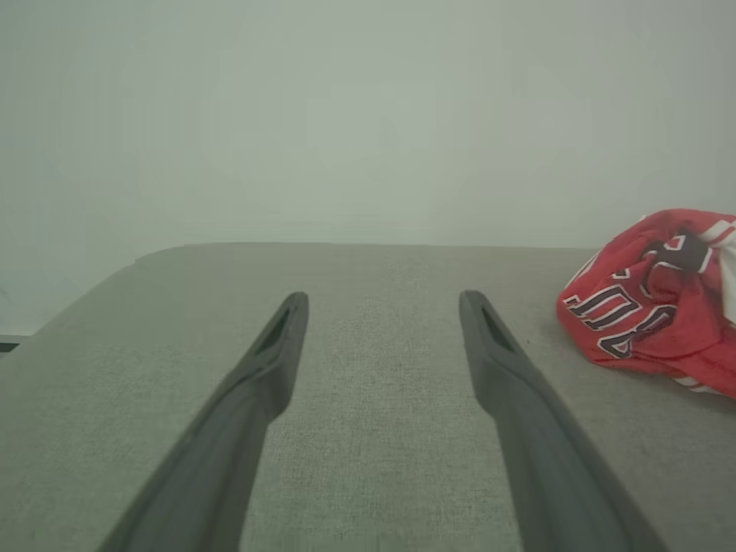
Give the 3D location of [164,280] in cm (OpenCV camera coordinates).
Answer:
(-23.3, 0.5, 43.1)

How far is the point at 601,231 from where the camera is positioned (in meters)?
0.666

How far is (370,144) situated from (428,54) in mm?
157

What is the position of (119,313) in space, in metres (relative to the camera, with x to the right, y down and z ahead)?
(-0.245, 0.037, 0.369)

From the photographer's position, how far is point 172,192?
667mm

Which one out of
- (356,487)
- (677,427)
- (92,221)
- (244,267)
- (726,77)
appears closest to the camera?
(356,487)

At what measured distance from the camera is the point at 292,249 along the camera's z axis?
19.42 inches

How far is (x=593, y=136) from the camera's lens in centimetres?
60.2

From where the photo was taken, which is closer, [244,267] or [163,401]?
[163,401]

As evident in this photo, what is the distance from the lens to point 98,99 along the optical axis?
606mm

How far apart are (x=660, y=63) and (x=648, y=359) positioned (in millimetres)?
555

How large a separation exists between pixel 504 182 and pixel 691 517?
547 millimetres

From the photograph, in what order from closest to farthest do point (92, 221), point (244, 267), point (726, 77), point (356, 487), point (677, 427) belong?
point (356, 487), point (677, 427), point (244, 267), point (726, 77), point (92, 221)

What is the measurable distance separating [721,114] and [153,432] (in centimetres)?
88.1

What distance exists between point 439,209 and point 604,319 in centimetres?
43.1

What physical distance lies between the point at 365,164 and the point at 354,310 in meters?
0.367

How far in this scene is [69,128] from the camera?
62.6 cm

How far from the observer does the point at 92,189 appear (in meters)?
0.668

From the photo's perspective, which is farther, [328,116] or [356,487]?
[328,116]

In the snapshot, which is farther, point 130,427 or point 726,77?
point 726,77

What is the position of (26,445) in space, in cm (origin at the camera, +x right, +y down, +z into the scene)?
(-22.2, 11.0, 23.2)

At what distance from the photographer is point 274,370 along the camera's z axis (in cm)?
8.2

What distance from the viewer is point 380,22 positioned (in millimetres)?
552
